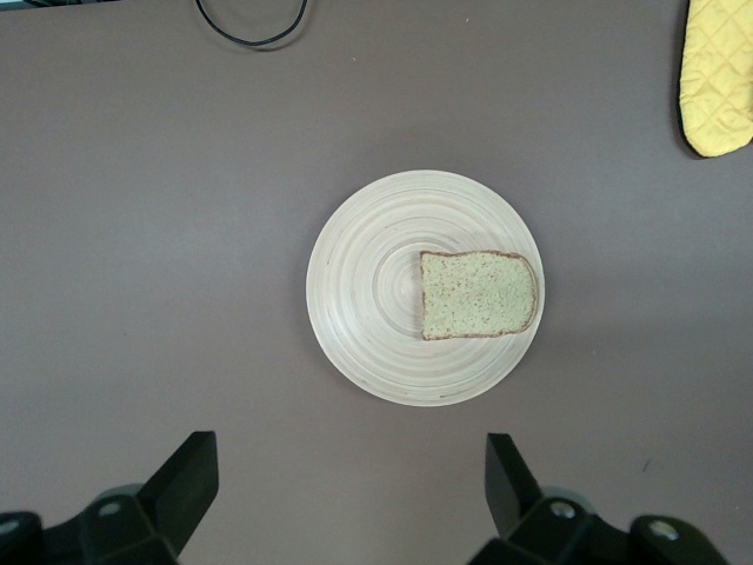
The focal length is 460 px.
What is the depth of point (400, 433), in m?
0.641
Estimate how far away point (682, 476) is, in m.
0.631
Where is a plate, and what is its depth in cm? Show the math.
Pixel: (365, 271)
Edge pixels: (306, 288), (544, 288)
Size in pixels = 544 − 306 = 238 px
True size ≈ 30.2 cm
Distance = focal length × true size / size in pixels = 460 × 30.2 / 238 = 58.4 cm
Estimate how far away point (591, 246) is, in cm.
61.1
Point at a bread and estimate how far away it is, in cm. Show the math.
Pixel: (479, 293)
Edge pixels: (422, 295), (536, 291)
Size in pixels = √((536 − 422)² + (295 − 291)²) = 114 px
True size ≈ 14.2 cm
Distance = focal length × true size / size in pixels = 460 × 14.2 / 114 = 57.3 cm
